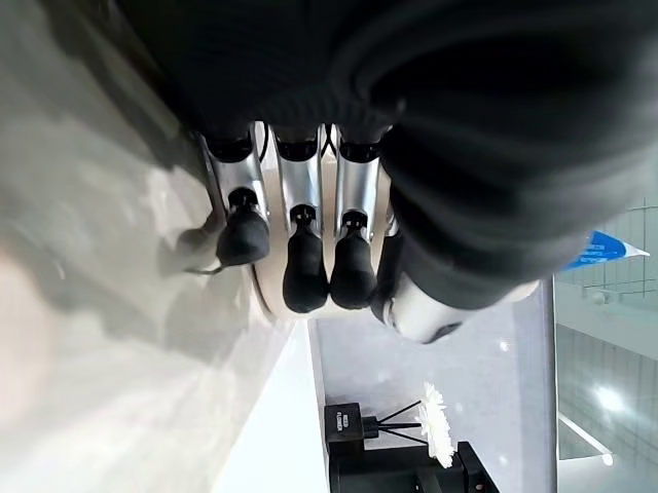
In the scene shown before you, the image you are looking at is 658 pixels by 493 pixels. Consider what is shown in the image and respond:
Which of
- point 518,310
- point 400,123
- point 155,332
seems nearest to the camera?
point 400,123

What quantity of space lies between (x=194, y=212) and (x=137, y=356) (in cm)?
4.6

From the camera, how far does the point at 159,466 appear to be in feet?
0.303

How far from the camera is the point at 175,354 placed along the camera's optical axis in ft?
0.323

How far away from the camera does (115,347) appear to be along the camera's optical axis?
76 mm

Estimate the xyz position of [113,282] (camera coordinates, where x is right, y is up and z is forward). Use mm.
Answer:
(-51, -4, 74)

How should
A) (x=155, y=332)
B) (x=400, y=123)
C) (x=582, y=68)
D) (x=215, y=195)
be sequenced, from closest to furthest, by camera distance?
(x=582, y=68), (x=400, y=123), (x=155, y=332), (x=215, y=195)

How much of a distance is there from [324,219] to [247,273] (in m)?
0.047

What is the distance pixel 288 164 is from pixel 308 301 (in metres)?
0.052

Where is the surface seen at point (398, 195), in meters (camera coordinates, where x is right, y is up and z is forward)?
(0.014, 0.016, 0.075)

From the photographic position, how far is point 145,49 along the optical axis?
0.242 feet

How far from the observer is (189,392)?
4.22 inches

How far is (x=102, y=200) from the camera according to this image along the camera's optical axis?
69mm

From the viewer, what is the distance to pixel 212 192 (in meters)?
0.116

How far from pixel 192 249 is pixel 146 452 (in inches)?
2.31

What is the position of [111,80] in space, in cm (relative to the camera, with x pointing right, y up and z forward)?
(-4.8, 4.0, 6.9)

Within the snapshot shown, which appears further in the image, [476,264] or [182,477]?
[182,477]

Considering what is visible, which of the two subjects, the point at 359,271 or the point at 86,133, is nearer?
the point at 86,133

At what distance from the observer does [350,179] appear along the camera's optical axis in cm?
12.6

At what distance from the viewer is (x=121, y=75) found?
0.235 ft

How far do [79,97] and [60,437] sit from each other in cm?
6.6

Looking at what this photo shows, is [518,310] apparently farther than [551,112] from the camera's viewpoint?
Yes

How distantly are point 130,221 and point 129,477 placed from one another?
0.205ft
